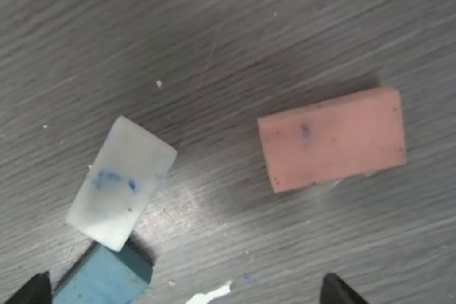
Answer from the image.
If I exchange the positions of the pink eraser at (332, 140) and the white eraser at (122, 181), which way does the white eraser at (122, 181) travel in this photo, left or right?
Right
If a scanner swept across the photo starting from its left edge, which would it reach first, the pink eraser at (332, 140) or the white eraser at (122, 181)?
The white eraser
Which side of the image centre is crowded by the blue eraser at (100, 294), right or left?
Left
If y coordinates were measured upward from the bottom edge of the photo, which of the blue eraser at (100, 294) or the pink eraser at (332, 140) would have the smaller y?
The blue eraser
